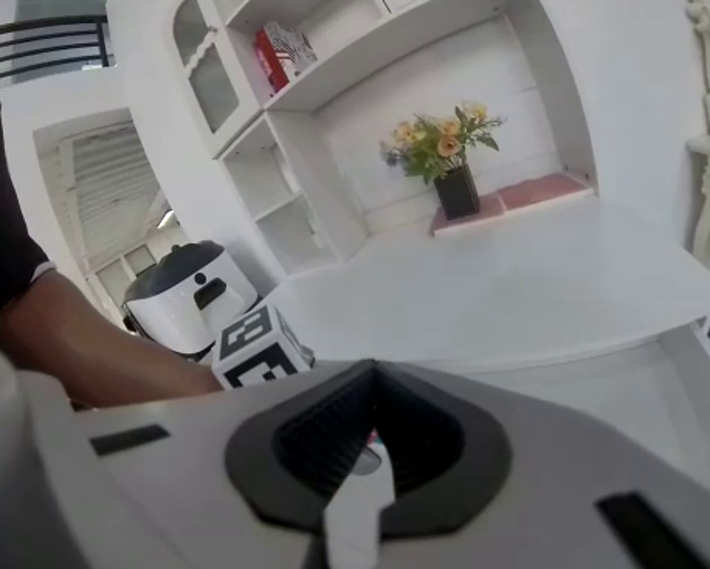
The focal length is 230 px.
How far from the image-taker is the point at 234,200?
109.8 cm

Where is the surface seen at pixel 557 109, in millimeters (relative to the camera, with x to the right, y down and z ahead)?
(490, -418, 350)

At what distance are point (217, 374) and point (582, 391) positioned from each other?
41.5 cm

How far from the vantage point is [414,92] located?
1.778 feet

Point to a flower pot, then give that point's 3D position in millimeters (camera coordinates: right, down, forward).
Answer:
(454, 189), at (246, -232, 516)

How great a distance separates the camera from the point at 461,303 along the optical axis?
0.347m

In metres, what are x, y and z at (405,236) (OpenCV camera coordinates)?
(0.152, -0.145, 0.688)

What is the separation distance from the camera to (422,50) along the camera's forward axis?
458 millimetres

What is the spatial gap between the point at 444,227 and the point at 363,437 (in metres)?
0.556

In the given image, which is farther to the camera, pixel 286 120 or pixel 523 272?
pixel 286 120

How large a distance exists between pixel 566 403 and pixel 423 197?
0.679 meters

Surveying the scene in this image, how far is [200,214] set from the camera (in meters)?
1.313

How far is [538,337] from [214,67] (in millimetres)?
1008

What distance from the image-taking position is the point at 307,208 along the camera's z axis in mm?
946

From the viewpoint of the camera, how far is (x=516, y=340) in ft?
0.792

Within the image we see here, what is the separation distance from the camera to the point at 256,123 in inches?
22.00

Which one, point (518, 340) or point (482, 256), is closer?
point (518, 340)

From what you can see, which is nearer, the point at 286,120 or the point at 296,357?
the point at 296,357
